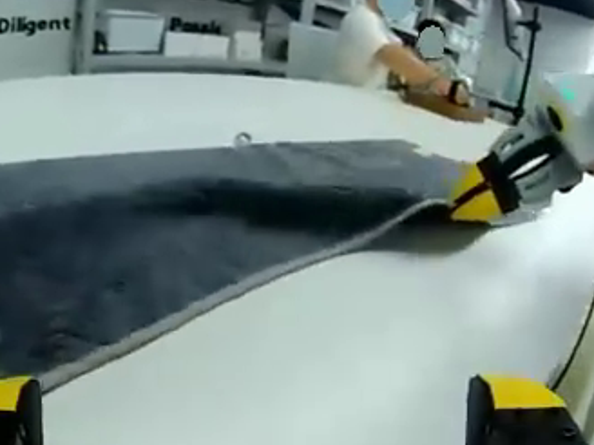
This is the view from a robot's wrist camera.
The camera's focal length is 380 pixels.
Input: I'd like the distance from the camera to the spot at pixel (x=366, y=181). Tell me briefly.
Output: The range from the camera to the spot at pixel (x=366, y=181) is 44.0 centimeters.
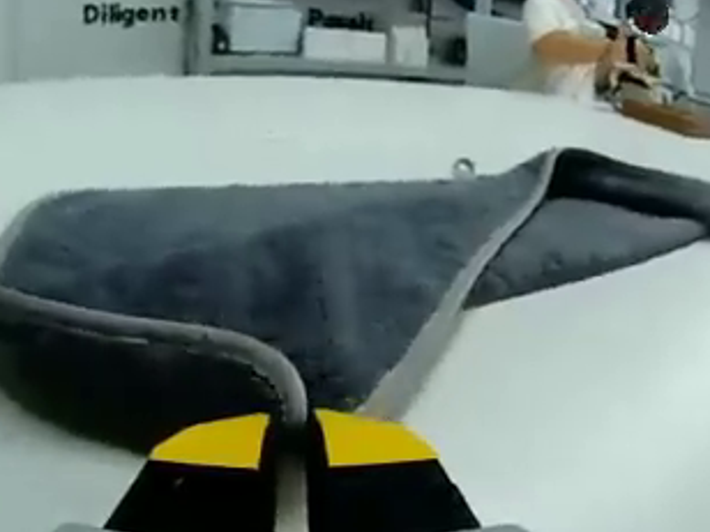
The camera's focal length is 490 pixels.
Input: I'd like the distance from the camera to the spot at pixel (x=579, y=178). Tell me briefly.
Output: The range from the camera to the spot at pixel (x=579, y=178) is 39.7 centimeters.
